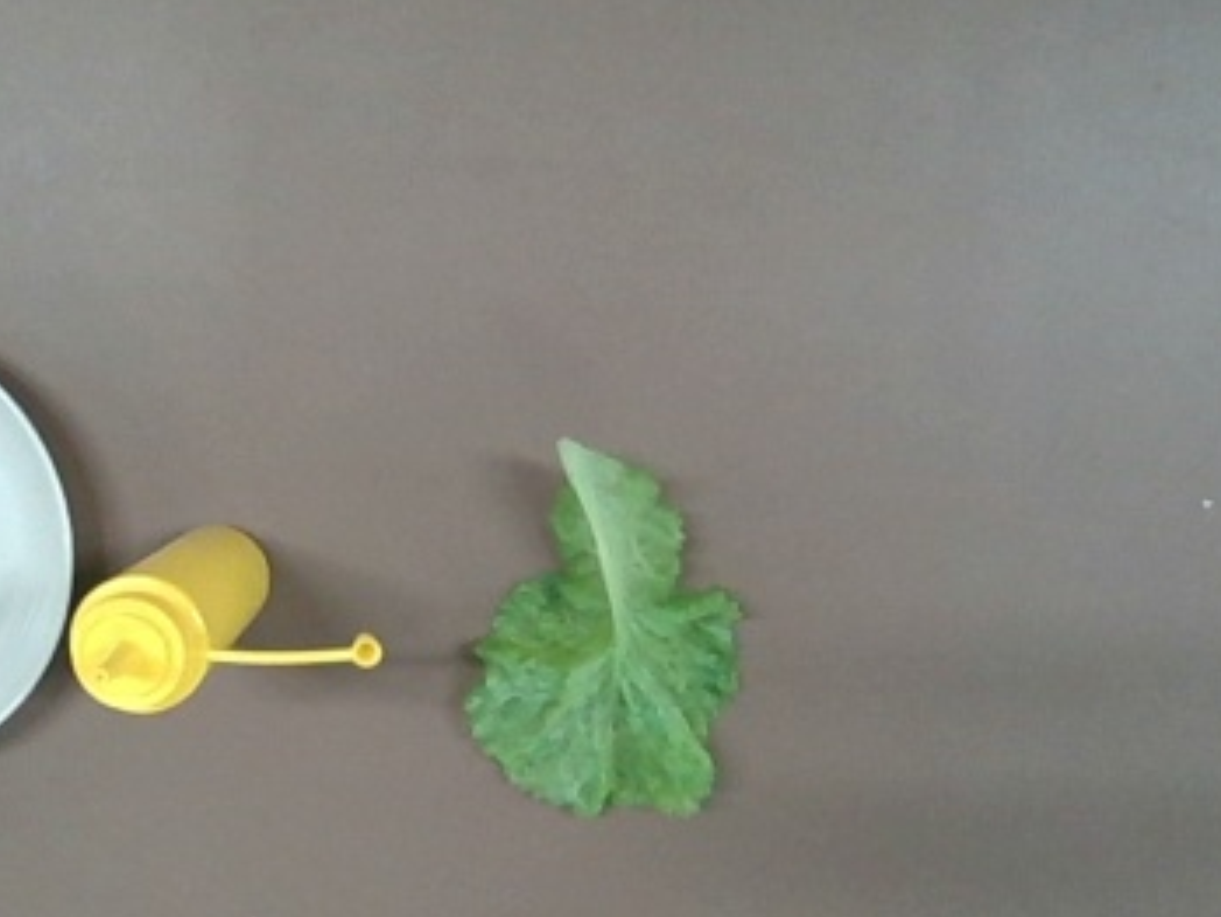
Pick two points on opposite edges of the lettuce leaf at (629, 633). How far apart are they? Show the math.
Actual size ≈ 13.7 cm
Opposite edges: (559, 803), (678, 515)
Size in pixels = √((678 - 559)² + (803 - 515)²) = 312 px
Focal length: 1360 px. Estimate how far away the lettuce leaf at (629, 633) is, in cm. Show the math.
Distance from the camera = focal length · actual size / size in pixels = 1360 · 13.7 / 312 = 59.7 cm
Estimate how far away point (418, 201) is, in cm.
56.9
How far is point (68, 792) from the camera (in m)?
0.612
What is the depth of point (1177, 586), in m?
0.583
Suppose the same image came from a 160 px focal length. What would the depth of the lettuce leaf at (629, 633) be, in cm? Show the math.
Distance from the camera = focal length · actual size / size in pixels = 160 · 13.7 / 312 = 7.0 cm
